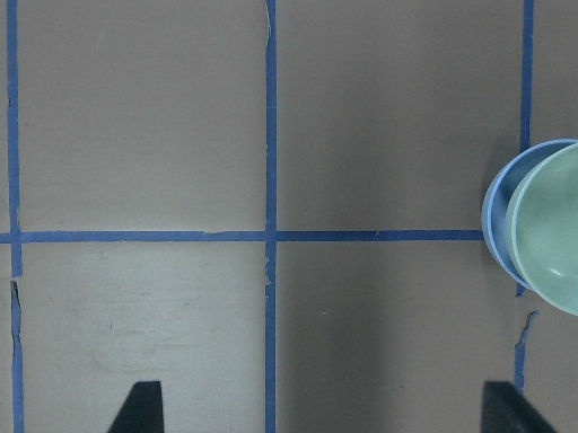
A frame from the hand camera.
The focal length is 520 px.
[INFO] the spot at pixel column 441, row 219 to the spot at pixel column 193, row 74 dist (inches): 10.8
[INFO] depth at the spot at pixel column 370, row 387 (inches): 20.2
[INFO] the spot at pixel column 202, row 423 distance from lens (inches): 19.9
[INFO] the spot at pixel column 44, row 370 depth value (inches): 19.6
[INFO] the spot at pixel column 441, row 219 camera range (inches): 20.1
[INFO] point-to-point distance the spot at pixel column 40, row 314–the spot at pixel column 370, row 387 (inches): 12.9
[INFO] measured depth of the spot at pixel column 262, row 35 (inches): 19.4
